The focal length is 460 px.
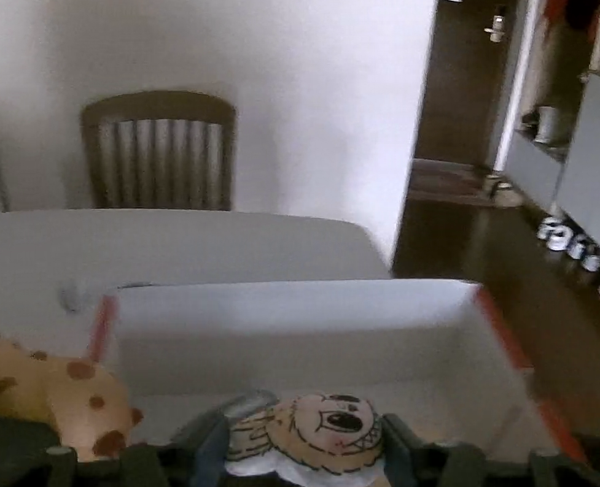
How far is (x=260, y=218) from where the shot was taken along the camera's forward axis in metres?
0.62

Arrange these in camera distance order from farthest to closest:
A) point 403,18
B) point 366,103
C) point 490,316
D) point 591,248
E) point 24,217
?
point 591,248 > point 366,103 > point 403,18 > point 24,217 > point 490,316

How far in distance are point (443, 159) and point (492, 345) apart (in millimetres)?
2926

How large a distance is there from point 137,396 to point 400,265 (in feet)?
5.59

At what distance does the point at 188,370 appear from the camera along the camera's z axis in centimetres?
33.8

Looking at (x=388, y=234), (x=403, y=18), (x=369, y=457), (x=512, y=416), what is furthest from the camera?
(x=388, y=234)

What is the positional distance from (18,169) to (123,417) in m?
1.38

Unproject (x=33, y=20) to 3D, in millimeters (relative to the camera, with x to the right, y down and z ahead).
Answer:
(-728, -654, 1004)

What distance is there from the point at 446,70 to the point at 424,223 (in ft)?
3.73

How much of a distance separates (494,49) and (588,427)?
93.62 inches

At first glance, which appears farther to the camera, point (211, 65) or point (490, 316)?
point (211, 65)

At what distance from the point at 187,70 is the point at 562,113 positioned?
227.3 centimetres

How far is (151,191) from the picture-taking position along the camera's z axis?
128.7 cm

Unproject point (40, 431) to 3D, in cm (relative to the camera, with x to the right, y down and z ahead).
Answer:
(-9.1, 6.2, 13.1)

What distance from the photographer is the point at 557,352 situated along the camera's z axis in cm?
152.8

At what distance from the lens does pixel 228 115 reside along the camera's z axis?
3.690 feet

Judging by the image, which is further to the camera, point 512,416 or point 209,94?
point 209,94

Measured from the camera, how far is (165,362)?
1.085 ft

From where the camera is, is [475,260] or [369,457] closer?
[369,457]

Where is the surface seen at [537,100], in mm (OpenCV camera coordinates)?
(1514, -987, 2591)

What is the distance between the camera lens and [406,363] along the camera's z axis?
1.204 ft

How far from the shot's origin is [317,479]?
117mm

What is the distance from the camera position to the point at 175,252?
538 mm
